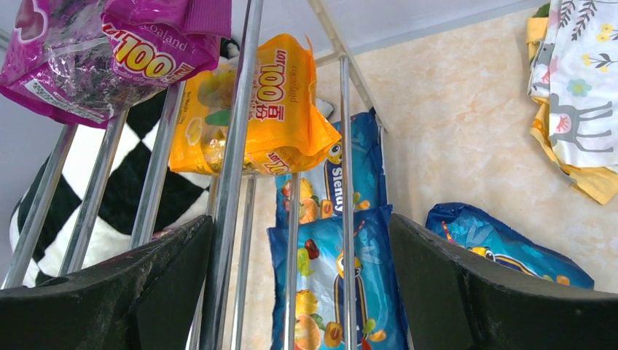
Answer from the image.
(1) What's the lateral misalignment of the shelf rods located at <235, 146> relative to the jaws? Reply in plain English.
Solution: 3.2 cm left, more or less.
(2) Give the depth of the shelf rods located at <235, 146> relative to the camera. Reply in plain English.
Solution: Close to 15.4 cm.
